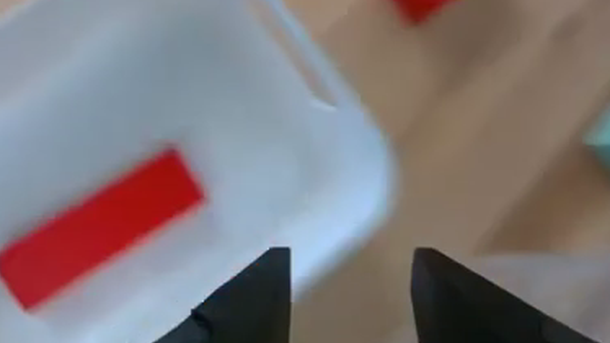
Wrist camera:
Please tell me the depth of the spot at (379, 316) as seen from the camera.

27.0 centimeters

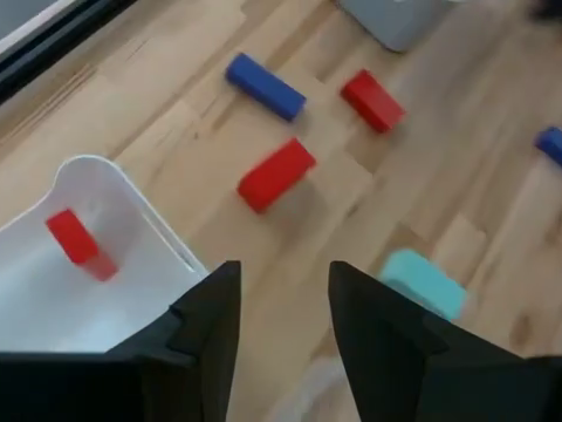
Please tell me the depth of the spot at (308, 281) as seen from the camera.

32.0 centimeters

